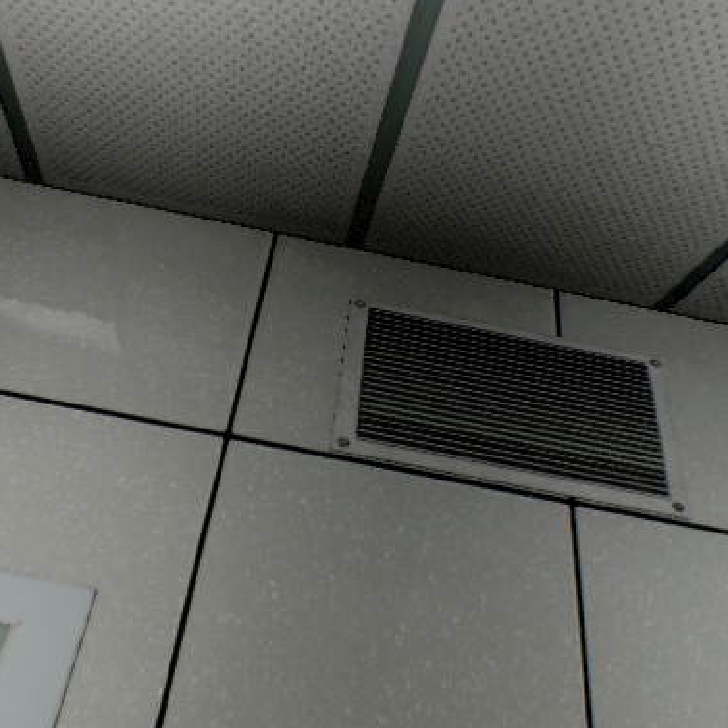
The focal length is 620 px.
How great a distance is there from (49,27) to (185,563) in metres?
1.29

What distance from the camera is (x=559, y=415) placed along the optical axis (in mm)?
1813

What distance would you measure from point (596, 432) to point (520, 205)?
2.19 ft

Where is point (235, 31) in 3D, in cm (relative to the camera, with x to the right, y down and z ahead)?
(-29, -75, 133)

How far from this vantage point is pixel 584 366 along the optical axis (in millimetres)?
1914

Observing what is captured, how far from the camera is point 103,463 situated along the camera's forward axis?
57.8 inches

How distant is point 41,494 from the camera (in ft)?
4.60

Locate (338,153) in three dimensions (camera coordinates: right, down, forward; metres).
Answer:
(-0.08, -0.56, 1.61)

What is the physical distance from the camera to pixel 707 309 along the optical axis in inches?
80.7

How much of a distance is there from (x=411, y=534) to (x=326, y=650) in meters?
0.34

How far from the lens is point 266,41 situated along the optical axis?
134 centimetres

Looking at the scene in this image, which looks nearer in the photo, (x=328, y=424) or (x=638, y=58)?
(x=638, y=58)

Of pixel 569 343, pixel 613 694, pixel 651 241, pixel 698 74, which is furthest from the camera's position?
pixel 569 343

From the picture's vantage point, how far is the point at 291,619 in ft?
4.62

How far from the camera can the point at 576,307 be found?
2038 millimetres

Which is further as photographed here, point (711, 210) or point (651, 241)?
point (651, 241)

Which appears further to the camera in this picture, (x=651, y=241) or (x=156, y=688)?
(x=651, y=241)

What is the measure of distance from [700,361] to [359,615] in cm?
134

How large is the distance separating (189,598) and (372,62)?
128 centimetres

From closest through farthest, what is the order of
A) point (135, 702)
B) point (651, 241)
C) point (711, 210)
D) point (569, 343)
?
point (135, 702) < point (711, 210) < point (651, 241) < point (569, 343)

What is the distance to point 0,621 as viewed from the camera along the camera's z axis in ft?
4.10

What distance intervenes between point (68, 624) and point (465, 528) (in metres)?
0.94

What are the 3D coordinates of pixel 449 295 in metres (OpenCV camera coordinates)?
(0.26, -0.22, 1.95)
